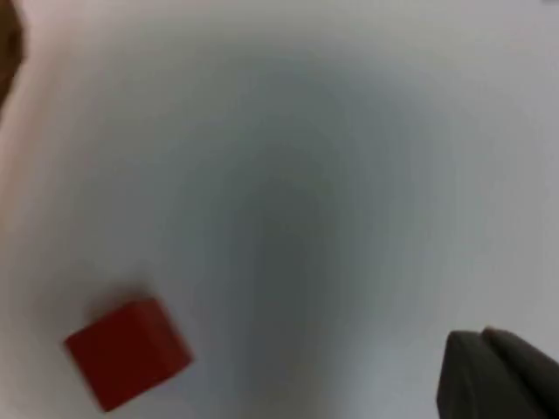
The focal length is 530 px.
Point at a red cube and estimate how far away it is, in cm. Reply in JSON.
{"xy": [127, 352], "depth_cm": 31.0}
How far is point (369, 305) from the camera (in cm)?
35.9
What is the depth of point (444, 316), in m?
0.35
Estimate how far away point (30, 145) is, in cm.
38.5
